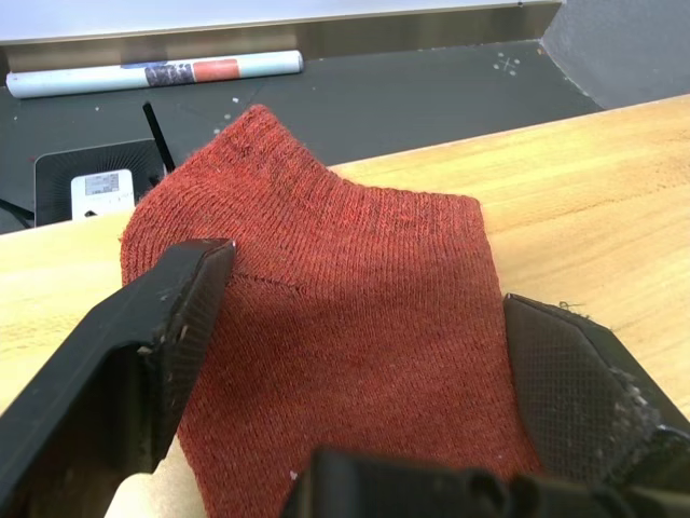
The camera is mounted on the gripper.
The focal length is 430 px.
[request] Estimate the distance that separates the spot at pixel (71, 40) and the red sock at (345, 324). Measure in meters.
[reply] 0.953
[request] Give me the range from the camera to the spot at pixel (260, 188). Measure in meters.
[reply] 0.117
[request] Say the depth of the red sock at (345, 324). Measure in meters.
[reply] 0.106
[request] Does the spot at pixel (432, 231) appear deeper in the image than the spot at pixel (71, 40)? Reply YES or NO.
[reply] NO
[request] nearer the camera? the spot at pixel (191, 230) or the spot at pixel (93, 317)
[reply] spot at pixel (93, 317)
